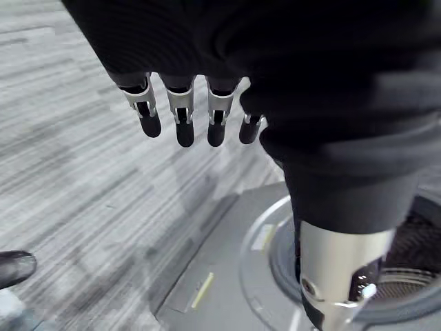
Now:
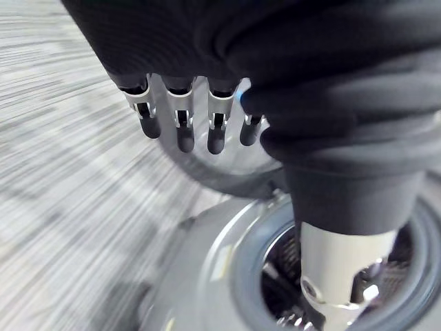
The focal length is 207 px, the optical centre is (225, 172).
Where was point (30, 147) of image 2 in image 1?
[75, 117]
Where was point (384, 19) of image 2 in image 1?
on the gripper
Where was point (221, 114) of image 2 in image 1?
on the gripper
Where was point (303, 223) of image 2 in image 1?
on the gripper
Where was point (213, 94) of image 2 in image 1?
on the gripper
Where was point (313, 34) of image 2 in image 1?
on the gripper
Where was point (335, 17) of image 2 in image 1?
on the gripper
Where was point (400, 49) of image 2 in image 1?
on the gripper
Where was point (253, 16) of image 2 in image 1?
on the gripper
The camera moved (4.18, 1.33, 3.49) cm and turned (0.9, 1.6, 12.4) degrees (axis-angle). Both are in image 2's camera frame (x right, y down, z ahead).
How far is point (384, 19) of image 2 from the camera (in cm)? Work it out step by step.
In image 1: it moves with the camera, so can't triangulate
Depth: about 3.9 cm
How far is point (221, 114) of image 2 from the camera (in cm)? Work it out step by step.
In image 1: it moves with the camera, so can't triangulate
Depth: about 15.1 cm
